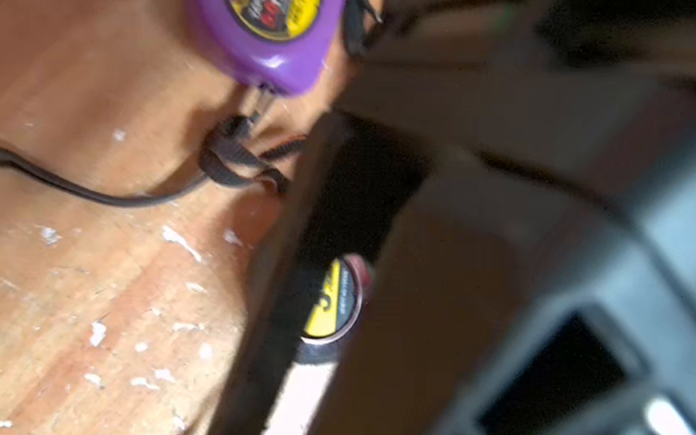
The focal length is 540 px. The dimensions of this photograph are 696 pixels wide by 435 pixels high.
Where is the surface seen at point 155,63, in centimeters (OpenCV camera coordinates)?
(-8.6, -6.3, 23.4)

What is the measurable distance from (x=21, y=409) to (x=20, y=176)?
0.094 m

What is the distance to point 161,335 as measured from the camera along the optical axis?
232 mm

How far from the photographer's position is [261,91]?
0.249 m

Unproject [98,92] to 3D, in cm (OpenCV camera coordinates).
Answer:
(-10.9, -5.1, 22.3)

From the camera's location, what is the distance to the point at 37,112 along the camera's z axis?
0.212 m

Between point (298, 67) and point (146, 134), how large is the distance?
7.1 centimetres

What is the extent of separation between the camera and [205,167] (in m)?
0.236

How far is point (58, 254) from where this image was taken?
0.702 feet

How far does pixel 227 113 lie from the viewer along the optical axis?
0.247 metres

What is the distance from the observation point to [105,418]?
0.723 ft

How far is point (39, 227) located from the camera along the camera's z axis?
211 millimetres

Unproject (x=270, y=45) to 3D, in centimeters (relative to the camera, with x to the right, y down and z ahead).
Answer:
(-3.3, -6.4, 22.3)

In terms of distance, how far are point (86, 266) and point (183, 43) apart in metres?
0.103

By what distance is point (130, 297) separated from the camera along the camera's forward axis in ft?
0.743

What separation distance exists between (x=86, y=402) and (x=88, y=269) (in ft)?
0.185

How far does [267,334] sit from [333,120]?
0.034 meters
